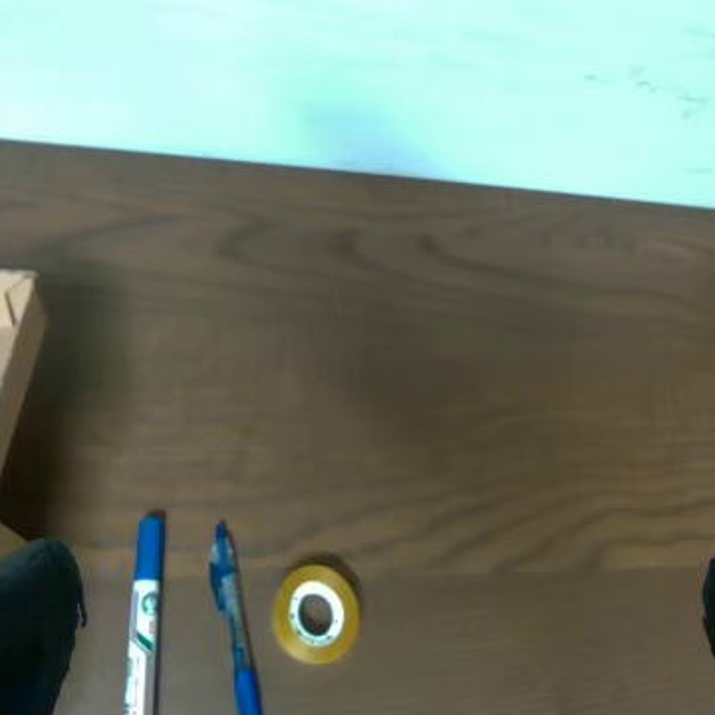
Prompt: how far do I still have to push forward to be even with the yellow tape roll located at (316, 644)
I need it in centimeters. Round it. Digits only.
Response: 21

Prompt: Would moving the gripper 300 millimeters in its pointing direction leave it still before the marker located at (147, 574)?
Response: no

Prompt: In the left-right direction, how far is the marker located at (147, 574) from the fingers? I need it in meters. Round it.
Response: left 0.15

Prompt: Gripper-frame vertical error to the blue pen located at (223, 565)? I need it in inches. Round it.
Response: down 9

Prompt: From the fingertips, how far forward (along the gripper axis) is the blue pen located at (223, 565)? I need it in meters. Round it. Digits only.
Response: 0.25

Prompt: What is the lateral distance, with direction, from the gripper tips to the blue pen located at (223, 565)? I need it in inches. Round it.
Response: left 4

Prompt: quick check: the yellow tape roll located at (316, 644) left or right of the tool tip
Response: left

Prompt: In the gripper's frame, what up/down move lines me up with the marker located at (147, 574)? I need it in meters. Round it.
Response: down 0.22

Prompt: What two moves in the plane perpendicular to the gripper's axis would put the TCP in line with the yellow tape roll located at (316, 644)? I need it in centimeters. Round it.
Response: left 4, down 25

